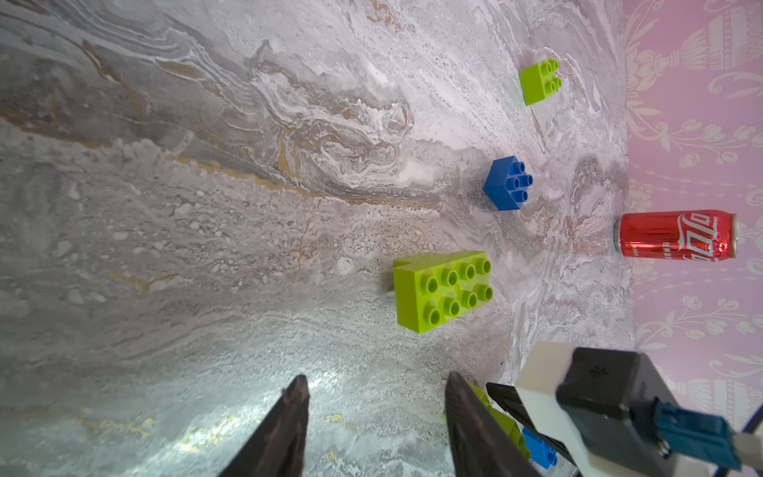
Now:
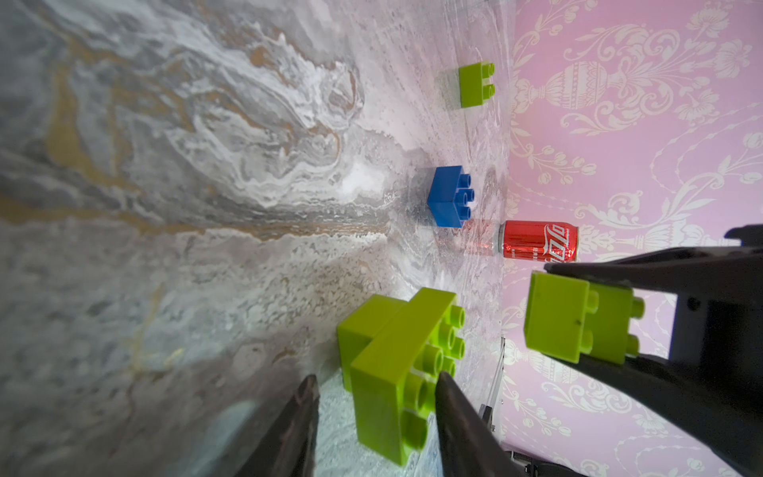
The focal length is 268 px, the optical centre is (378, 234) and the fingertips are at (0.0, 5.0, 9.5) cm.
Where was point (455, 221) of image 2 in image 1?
[512, 204]
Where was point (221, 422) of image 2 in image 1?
[332, 291]
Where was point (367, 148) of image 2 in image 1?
[418, 151]
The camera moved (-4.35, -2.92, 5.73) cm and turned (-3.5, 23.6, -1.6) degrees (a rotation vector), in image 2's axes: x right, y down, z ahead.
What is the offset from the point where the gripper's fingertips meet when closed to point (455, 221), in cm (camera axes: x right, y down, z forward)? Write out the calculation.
Match in image 1: (512, 204)
Lens distortion: small
Without the rotation = (512, 204) rotated by (3.5, -23.6, 1.6) degrees = (393, 193)
Shift in x = 393 - 455 = -62 px
Pixels from centre = 393 - 378 = 15 px
Depth = (focal length * move right - pixels from centre * move ahead) / shift = (268 * (-4.35) - 15 * 5.73) / (-62) = (-1165.8 - 85.95) / (-62) = -1251.75 / (-62) = 20.2 cm
Right of the camera = (x - centre x) * depth / focal length = (455 - 378) * 20.2 / 268 = 5.8 cm
Down from the camera = (y - centre y) * depth / focal length = (221 - 234) * 20.2 / 268 = -1.0 cm
Offset = (right, down, depth) - fingertips = (5.8, -1.0, 20.2) - (0.0, 5.0, 9.5) = (5.8, -6.0, 10.7) cm
Between the fingers? no
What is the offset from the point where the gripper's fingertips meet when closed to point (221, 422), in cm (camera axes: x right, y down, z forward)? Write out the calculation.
Match in image 1: (332, 291)
Lens distortion: small
Without the rotation = (332, 291) rotated by (3.5, -23.6, 1.6) degrees = (201, 279)
Shift in y = 279 - 422 = -143 px
Pixels from centre = 279 - 234 = 45 px
Depth = (focal length * move down - pixels from centre * move ahead) / shift = (268 * (-2.92) - 45 * 5.73) / (-143) = (-782.56 - 257.85) / (-143) = -1040.41 / (-143) = 7.3 cm
Right of the camera: about -4.3 cm
Down from the camera: about 4.8 cm
Offset = (right, down, depth) - fingertips = (-4.3, 4.8, 7.3) - (0.0, 5.0, 9.5) = (-4.3, -0.2, -2.2) cm
Between the fingers? maybe
